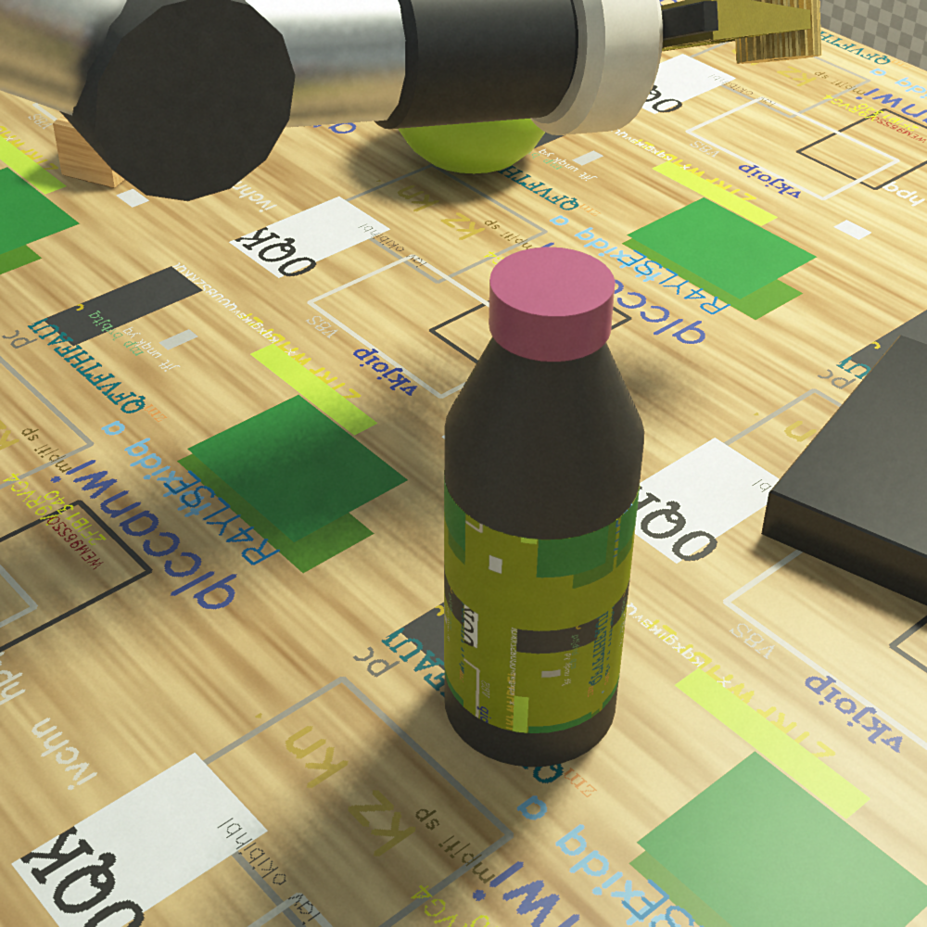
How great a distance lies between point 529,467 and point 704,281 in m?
0.287

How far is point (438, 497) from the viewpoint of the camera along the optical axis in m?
0.539

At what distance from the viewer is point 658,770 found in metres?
0.448

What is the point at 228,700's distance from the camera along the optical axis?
46.7cm

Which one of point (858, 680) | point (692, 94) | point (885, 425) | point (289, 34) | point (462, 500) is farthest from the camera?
point (692, 94)

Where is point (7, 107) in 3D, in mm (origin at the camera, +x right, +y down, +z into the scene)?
(-221, -173, 756)

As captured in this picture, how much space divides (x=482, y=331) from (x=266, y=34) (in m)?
0.210

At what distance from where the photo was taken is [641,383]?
1.936 feet

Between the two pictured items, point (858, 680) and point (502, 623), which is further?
point (858, 680)

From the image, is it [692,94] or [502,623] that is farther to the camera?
[692,94]

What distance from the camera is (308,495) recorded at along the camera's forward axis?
0.539 metres

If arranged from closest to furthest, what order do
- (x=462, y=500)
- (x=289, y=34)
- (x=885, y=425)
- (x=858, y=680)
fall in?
(x=462, y=500) < (x=289, y=34) < (x=858, y=680) < (x=885, y=425)

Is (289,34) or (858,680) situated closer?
(289,34)

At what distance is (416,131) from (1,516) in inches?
10.27

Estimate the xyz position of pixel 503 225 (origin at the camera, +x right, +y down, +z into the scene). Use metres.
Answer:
(0.018, -0.103, 0.676)

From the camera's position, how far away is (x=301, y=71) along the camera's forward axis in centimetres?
44.5

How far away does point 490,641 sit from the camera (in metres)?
0.420

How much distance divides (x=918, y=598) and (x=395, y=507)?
17.5cm

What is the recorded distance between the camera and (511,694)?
43.0cm

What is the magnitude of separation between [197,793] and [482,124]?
340 millimetres

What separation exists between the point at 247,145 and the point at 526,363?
0.400 ft

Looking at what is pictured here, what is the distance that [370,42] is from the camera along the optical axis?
452 mm

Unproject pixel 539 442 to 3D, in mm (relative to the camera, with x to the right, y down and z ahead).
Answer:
(19, -5, 378)
